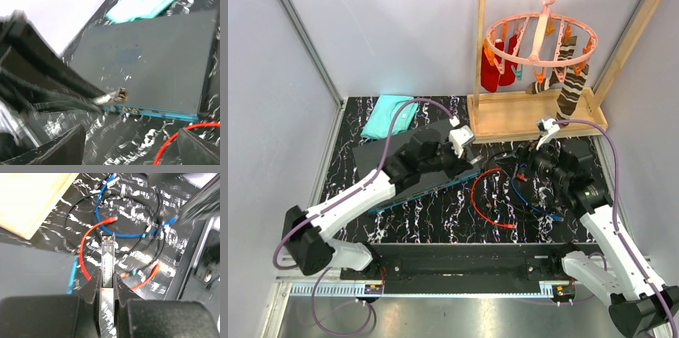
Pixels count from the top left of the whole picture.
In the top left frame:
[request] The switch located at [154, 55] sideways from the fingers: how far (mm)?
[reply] 62 millimetres to the right.
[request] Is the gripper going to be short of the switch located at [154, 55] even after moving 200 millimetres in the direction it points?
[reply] Yes.
